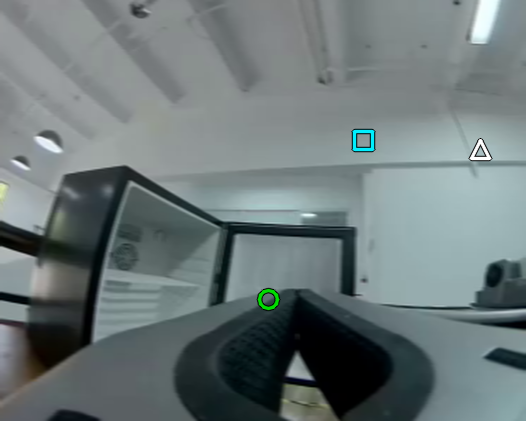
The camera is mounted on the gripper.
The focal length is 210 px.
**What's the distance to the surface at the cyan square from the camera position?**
Close to 2.33 m.

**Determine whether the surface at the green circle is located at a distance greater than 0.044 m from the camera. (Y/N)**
Y.

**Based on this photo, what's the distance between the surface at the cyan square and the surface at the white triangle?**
It comes to 1.50 m.

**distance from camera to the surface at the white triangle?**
I'd say 1.69 m.

